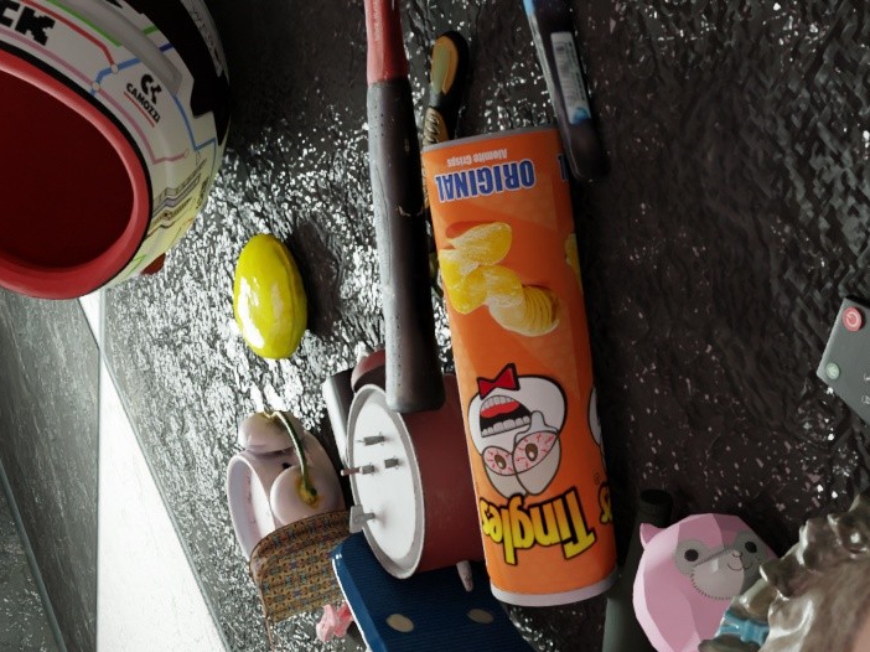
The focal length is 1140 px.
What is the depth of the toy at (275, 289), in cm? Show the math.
Opposite edges: (269, 233), (269, 360)
Physical span across the line of sight ≈ 9.2 cm
Span in the image = 360 - 233 = 127 px
Distance = focal length × physical span / span in the image = 1140 × 9.2 / 127 = 82.6 cm
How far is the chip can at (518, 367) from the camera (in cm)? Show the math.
Opposite edges: (488, 134), (564, 604)
Physical span across the line of sight ≈ 22.0 cm
Span in the image = √((564 - 488)² + (604 - 134)²) = 476 px
Distance = focal length × physical span / span in the image = 1140 × 22.0 / 476 = 52.7 cm
